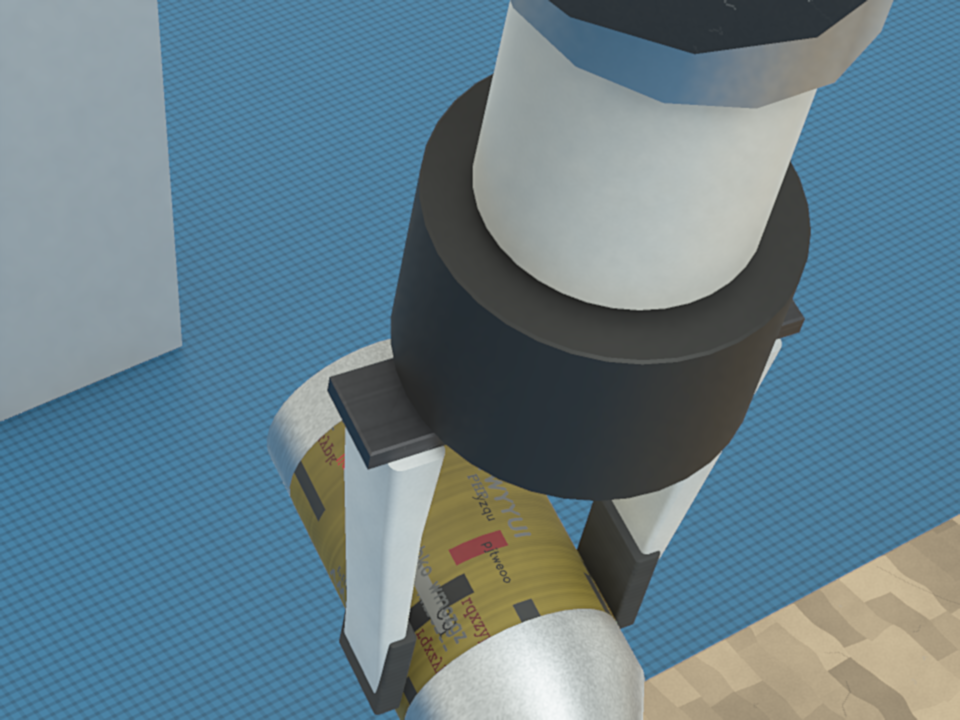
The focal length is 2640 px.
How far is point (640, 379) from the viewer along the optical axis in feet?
1.608

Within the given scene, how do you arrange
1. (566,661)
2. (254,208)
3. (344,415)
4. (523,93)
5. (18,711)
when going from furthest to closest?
1. (254,208)
2. (18,711)
3. (566,661)
4. (344,415)
5. (523,93)

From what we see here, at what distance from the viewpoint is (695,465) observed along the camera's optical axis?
1.732ft

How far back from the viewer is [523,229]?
1.585 feet

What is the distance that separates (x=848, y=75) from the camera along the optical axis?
8.746ft

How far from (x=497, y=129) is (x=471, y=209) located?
0.027m

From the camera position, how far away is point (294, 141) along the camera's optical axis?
2.561 meters

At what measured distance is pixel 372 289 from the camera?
2.385 metres

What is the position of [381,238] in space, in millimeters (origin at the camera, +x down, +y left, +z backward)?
(-113, 91, -2444)

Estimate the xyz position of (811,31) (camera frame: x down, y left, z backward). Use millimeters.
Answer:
(-47, -47, -376)

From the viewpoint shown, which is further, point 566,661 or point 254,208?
point 254,208

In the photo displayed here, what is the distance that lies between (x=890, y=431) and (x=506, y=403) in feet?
5.833

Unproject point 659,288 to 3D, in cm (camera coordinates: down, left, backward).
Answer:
(-1.3, -3.3, -48.4)

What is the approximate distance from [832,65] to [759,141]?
0.025 m

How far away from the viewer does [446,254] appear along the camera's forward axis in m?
0.494

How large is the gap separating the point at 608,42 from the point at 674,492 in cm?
19.4

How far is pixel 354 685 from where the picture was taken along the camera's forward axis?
2012mm

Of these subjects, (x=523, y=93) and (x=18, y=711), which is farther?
(x=18, y=711)

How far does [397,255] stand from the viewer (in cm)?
242.5

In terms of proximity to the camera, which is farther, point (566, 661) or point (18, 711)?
point (18, 711)

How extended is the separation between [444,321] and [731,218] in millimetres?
62

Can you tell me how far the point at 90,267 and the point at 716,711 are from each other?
1343 millimetres

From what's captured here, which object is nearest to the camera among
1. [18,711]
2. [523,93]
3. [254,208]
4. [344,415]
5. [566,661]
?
[523,93]
